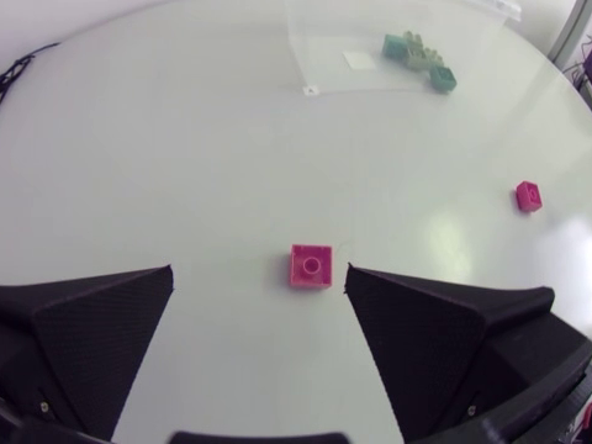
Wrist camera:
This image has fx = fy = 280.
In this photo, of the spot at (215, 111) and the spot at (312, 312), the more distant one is the spot at (215, 111).
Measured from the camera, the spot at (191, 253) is 23.1 cm away.
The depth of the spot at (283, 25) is 37.0 cm.
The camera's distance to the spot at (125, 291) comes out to 6.8 cm.
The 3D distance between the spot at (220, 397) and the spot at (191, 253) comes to 12.8 cm.
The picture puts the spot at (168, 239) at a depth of 23.3 cm.
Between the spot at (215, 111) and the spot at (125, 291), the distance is 27.0 cm.
